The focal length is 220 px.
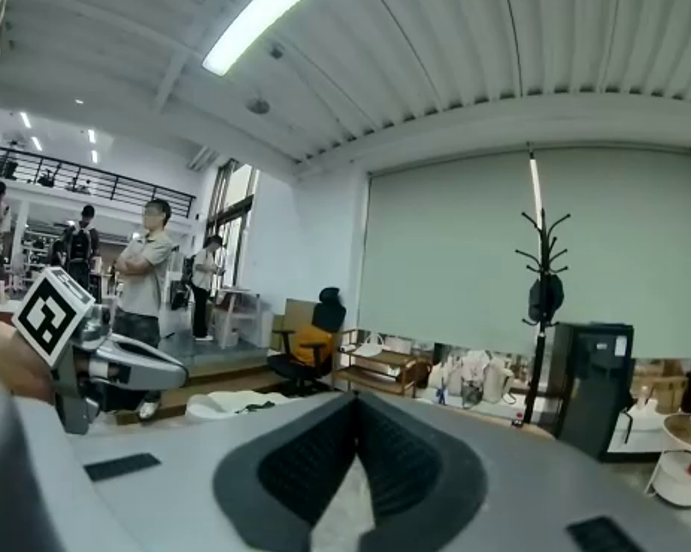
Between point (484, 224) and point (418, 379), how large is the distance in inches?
59.13

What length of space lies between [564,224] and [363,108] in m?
2.143

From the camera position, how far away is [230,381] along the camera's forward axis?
222.8 centimetres

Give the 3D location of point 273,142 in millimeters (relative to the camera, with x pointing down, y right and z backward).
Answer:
(-1738, -950, -2655)

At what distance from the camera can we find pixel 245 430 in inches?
2.70

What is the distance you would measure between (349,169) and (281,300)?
196.2cm

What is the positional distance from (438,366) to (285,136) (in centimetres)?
305.9

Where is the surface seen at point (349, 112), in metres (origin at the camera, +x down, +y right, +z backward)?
(-1.700, 0.025, -2.055)

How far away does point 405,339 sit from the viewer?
240.1 cm

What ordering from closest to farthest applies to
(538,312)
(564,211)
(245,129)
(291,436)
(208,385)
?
1. (291,436)
2. (538,312)
3. (564,211)
4. (208,385)
5. (245,129)

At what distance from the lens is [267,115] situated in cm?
214.4

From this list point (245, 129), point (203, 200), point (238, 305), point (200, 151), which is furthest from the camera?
point (203, 200)

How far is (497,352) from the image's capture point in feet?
5.260

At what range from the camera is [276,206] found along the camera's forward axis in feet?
11.504

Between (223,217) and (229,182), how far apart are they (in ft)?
3.832

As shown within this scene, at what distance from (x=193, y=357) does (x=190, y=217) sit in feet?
22.130

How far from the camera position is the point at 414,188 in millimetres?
2275

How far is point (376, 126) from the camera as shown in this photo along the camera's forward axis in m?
2.212

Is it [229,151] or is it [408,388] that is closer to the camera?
[408,388]

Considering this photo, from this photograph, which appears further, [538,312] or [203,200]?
[203,200]

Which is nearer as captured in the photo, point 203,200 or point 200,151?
point 200,151

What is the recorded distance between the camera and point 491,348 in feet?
5.339

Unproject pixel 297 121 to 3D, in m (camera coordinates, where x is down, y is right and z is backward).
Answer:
(-1.730, -0.554, -2.240)
